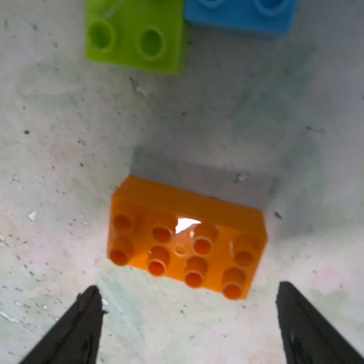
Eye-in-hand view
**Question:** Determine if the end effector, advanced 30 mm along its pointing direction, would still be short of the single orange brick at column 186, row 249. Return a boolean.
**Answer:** False

